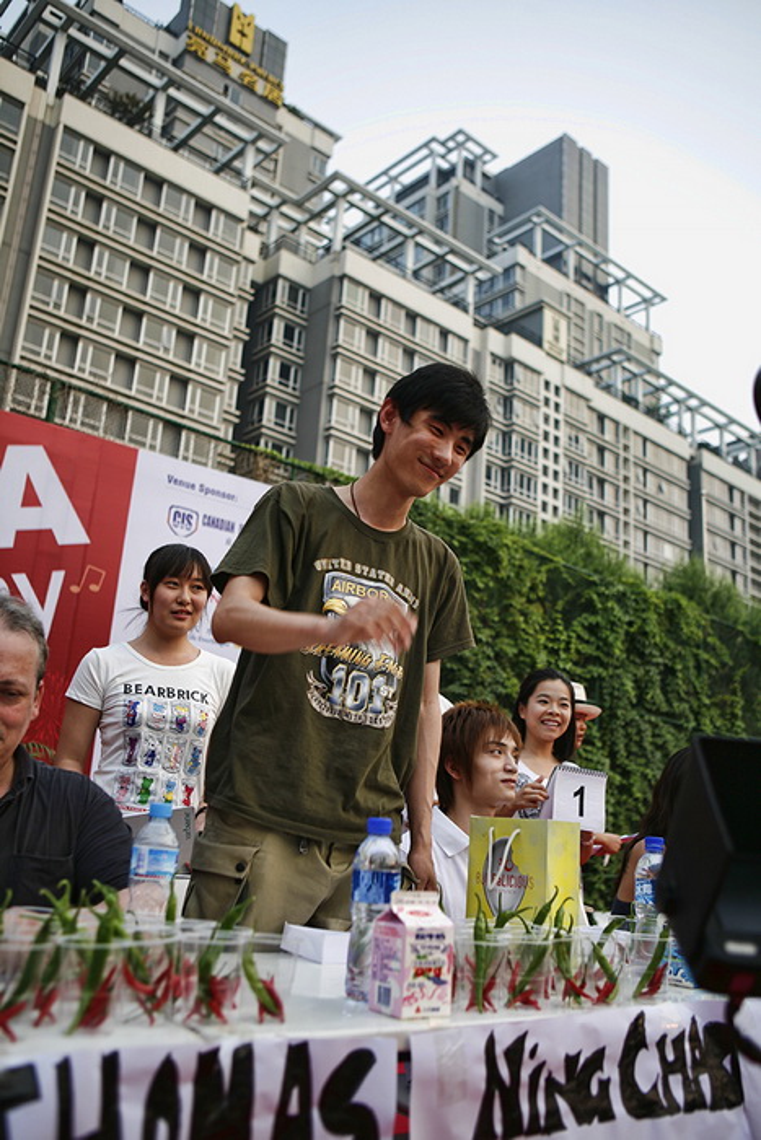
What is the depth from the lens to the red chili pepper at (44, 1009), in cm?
103.1
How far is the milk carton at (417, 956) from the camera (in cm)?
128.4
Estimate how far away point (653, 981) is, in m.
1.633
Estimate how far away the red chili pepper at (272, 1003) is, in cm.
118.2
